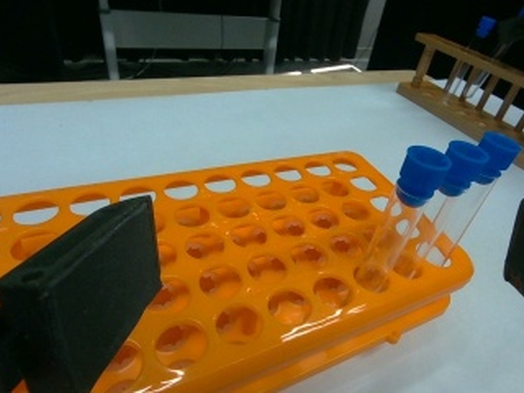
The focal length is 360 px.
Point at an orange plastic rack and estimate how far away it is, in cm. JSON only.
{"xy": [261, 315], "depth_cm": 14.5}
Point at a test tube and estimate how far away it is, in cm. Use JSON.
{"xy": [426, 164], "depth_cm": 13.2}
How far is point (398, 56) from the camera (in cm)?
140.0
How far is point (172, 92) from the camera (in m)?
0.449
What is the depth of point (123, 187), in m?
0.191
